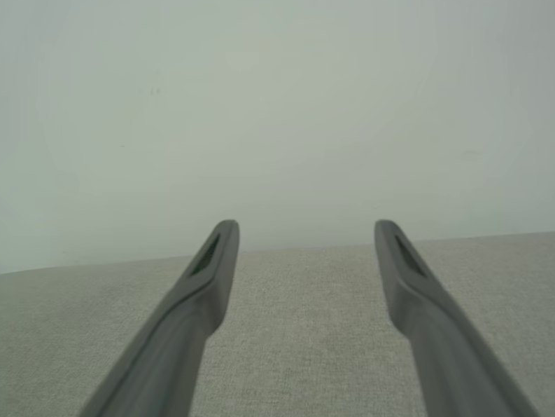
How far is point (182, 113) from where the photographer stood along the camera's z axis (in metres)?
0.656

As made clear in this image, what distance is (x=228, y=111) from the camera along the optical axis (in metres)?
0.634

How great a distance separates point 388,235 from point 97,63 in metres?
0.723

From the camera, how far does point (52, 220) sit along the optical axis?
2.752 ft

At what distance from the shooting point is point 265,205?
2.258 ft

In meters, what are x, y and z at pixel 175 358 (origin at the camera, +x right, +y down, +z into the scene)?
(-0.020, 0.030, 0.069)

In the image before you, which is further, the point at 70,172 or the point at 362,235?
the point at 70,172

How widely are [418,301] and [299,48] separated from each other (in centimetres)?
56.4

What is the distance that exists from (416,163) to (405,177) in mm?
31

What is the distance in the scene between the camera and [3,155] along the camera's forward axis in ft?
2.610

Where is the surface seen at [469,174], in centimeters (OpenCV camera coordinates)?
(33.6, -6.0, 57.8)

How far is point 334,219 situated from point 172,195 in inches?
13.38

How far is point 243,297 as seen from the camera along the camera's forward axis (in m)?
0.394

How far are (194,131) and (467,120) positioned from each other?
0.484m

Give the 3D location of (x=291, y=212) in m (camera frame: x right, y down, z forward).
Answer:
(0.028, 0.008, 0.681)

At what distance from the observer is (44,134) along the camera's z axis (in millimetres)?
748

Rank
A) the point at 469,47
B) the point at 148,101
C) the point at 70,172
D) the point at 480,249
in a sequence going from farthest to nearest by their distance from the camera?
the point at 70,172 → the point at 148,101 → the point at 469,47 → the point at 480,249

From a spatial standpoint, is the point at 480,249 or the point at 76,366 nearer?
the point at 76,366

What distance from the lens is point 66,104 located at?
707mm

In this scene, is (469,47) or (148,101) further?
(148,101)

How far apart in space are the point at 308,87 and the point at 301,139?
88 mm

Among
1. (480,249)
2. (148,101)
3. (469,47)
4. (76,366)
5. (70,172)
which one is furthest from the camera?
(70,172)

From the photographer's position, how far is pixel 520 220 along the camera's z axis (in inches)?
23.09
